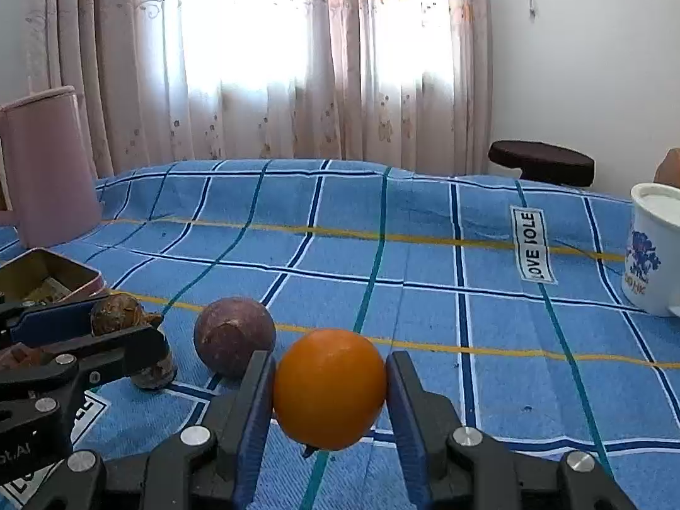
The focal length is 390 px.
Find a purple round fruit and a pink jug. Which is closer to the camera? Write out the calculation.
Purple round fruit: at (233, 327), depth ≈ 21.1 cm
Pink jug: at (47, 168), depth ≈ 41.2 cm
Depths: 21.1 < 41.2
Closer: purple round fruit
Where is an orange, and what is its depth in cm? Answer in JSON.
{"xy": [331, 375], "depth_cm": 10.9}
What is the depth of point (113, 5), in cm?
81.6
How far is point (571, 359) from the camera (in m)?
0.220
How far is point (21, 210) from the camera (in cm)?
41.4
